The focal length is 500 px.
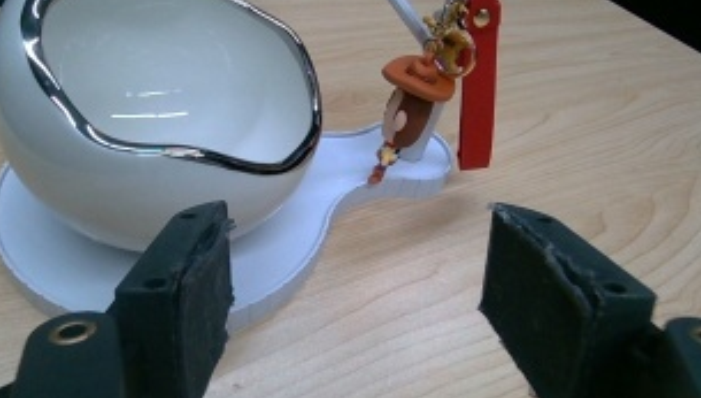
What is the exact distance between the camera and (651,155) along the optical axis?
398 mm

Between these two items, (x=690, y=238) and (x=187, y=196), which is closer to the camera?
(x=187, y=196)

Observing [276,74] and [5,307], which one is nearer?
[5,307]

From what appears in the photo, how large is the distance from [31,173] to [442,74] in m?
0.19

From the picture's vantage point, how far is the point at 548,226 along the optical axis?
0.302 ft

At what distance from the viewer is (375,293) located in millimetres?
252

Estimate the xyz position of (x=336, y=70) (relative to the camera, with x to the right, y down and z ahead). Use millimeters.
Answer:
(-12, -101, 397)

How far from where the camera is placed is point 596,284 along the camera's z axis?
7.4cm

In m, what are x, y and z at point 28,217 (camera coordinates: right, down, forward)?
(-0.152, 0.009, 0.223)

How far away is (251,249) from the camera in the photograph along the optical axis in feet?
0.78

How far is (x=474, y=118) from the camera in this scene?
0.919 ft

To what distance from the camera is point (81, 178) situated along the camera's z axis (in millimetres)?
162

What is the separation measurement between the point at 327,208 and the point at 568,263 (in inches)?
7.69

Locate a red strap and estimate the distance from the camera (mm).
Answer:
(476, 79), 263 mm

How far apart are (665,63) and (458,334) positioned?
43.6 centimetres

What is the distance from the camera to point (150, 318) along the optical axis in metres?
0.07

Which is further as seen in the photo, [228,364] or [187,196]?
[228,364]

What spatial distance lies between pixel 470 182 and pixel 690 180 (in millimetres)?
181
